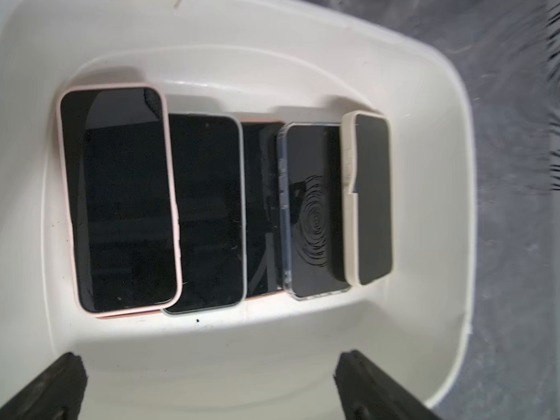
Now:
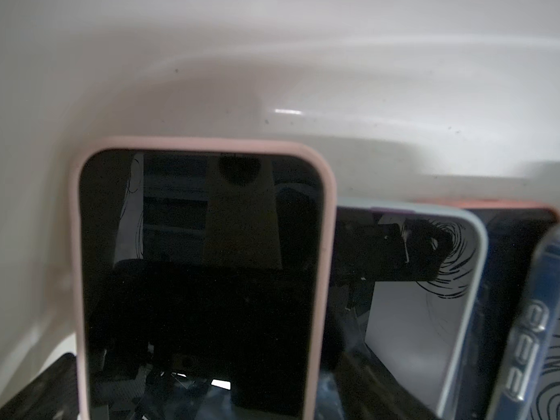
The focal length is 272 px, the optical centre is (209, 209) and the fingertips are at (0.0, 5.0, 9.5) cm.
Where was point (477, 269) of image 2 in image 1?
[244, 141]
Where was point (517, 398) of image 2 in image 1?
[283, 207]
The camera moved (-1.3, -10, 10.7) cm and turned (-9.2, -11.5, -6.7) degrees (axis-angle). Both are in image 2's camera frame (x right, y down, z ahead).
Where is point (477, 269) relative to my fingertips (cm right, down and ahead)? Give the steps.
Same point in image 1: (244, 141)
Lens distortion: small, but non-square pixels can throw off triangulation
Depth by eye ≈ 9.3 cm
Right of the camera ≈ 9.2 cm
Down from the camera ≈ 1.9 cm
From the fingertips = (right, down, depth) - fingertips = (9.2, 1.9, 9.3) - (0.0, 5.0, 9.5) = (9.2, -3.1, -0.2) cm
Is that point where the fingertips would close? no
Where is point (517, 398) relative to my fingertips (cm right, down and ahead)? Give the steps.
Same point in image 1: (283, 207)
Lens distortion: small
With the camera's turn undone = (283, 207) rotated by (9.2, 11.5, 6.7) degrees = (350, 174)
Parallax in y = 174 - 398 = -224 px
Pixels from centre = 174 - 209 = -35 px
Depth = (focal length * move down - pixels from centre * move ahead) / parallax = (272 * (-10) - (-35) * 10.7) / (-224) = (-2720 - (-374.5)) / (-224) = -2345.5 / (-224) = 10.5 cm
Right of the camera ≈ 12.0 cm
Down from the camera ≈ 6.9 cm
From the fingertips = (right, down, depth) - fingertips = (12.0, 6.9, 10.5) - (0.0, 5.0, 9.5) = (12.0, 1.9, 1.0) cm
Is that point where the fingertips would close? no
